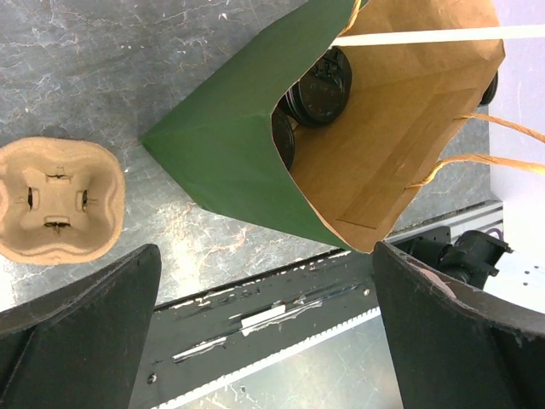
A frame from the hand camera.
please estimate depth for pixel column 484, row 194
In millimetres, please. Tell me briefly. The estimated depth of pixel column 484, row 194 from the camera is 784 millimetres.
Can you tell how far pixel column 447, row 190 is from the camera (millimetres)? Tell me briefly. Looking through the camera, pixel column 447, row 190 is about 713 millimetres away.
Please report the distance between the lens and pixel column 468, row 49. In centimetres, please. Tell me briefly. Seen from the camera, pixel column 468, row 49 lies at a depth of 30.5 centimetres.
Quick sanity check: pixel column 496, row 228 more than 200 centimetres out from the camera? nope
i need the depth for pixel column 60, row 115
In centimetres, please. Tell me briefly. The camera is separated from pixel column 60, row 115 by 36.5 centimetres.
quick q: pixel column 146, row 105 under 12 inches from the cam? nope
